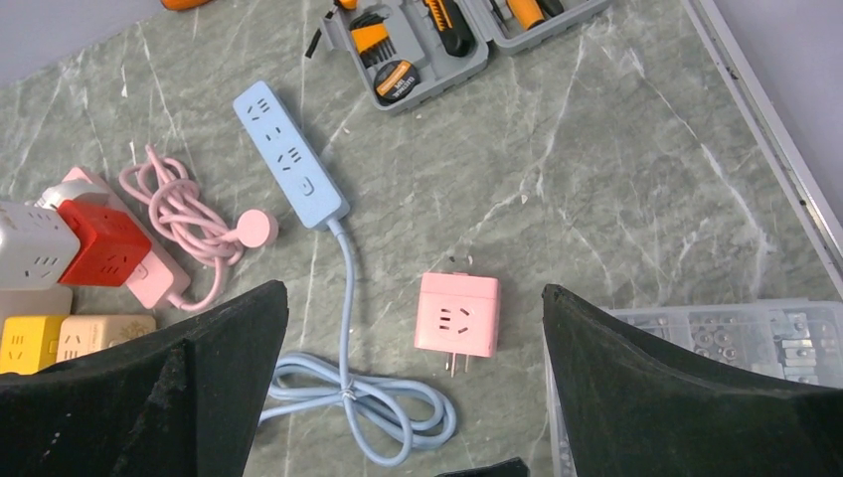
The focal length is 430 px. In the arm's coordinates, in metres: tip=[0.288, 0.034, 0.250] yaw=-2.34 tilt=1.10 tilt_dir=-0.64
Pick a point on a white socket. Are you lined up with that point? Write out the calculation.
White socket: pixel (39, 242)
Going straight down, the gripper lands at: (482, 312)
Error right in the image ≈ -0.349 m
Error up in the image ≈ 0.053 m
Image right, in the arm's axes = (cos(yaw), sin(yaw)) = (cos(-2.34), sin(-2.34)) = (-0.696, -0.718)
Image up, in the arm's axes = (-sin(yaw), cos(yaw)) = (0.718, -0.696)
Move = error right × image right + error up × image up = -0.349 × (-0.696, -0.718) + 0.053 × (0.718, -0.696) = (0.281, 0.214) m
New position = tip + move = (0.288, 0.034) + (0.281, 0.214) = (0.569, 0.248) m
Length of the move = √(0.281² + 0.214²) = 0.353 m
Lined up (within 0.02 m)? 0.353 ≥ 0.02, so no
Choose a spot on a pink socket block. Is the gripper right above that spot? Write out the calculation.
Pink socket block: pixel (460, 297)
Going straight down, the gripper lands at: (482, 312)
Error right in the image ≈ -0.017 m
Error up in the image ≈ 0.010 m
Image right, in the arm's axes = (cos(yaw), sin(yaw)) = (cos(-2.34), sin(-2.34)) = (-0.696, -0.718)
Image up, in the arm's axes = (-sin(yaw), cos(yaw)) = (0.718, -0.696)
Move = error right × image right + error up × image up = -0.017 × (-0.696, -0.718) + 0.010 × (0.718, -0.696) = (0.019, 0.005) m
New position = tip + move = (0.288, 0.034) + (0.019, 0.005) = (0.307, 0.039) m
Length of the move = √(0.019² + 0.005²) = 0.01965 m
Lined up (within 0.02 m)? 0.01965 < 0.02, so yes
